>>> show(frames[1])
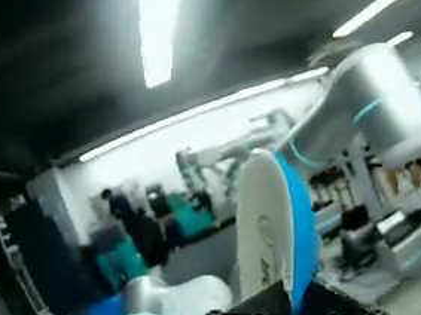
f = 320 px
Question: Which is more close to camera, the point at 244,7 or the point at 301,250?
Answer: The point at 301,250

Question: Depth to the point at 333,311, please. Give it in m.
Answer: ~0.08 m

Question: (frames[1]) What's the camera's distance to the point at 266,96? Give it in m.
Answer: ~5.91 m

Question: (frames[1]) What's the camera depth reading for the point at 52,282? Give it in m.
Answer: ~1.65 m

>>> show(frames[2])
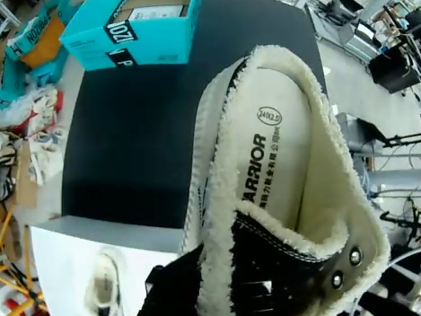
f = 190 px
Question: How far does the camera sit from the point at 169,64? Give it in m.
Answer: ~0.42 m

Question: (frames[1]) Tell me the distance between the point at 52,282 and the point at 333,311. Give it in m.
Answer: ~2.00 m

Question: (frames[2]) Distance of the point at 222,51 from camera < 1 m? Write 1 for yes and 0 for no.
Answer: 1

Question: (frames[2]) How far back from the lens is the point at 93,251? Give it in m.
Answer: ~0.33 m

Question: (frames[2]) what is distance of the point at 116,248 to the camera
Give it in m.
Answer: ~0.23 m

